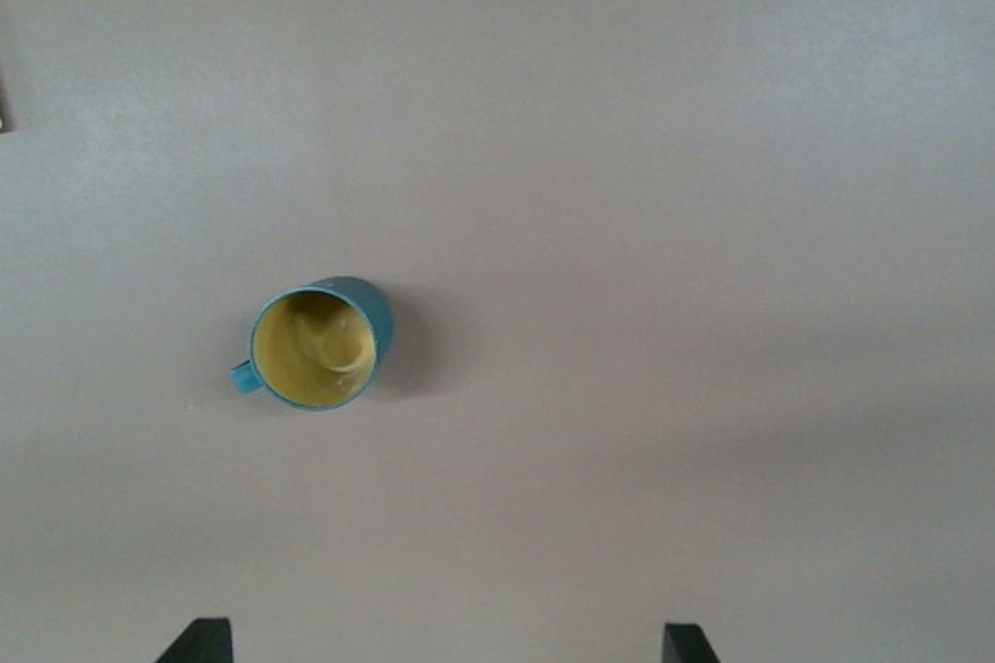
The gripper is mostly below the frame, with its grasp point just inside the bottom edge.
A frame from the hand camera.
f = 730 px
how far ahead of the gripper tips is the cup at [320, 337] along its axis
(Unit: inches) I'd say 15.9 in.
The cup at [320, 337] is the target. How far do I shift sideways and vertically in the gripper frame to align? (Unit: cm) It's 12.5 cm left and 4.1 cm up.
